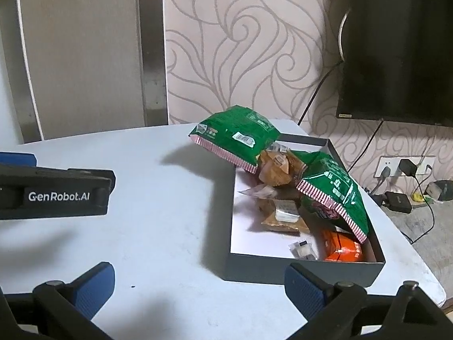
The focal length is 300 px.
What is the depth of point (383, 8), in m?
0.532
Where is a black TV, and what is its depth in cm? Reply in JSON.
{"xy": [425, 46], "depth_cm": 59.4}
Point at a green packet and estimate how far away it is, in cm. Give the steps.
Pixel: (237, 134)
Opposite edges: (208, 117), (263, 149)
Span in pixels = sqrt((263 - 208)^2 + (149 - 117)^2) = 64 px
Physical span: about 9.0 cm
Distance = focal length * physical span / span in pixels = 300 * 9.0 / 64 = 42.2 cm
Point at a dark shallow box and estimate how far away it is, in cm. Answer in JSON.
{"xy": [259, 257], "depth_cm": 27.5}
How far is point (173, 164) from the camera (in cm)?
49.3
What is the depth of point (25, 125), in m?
0.632
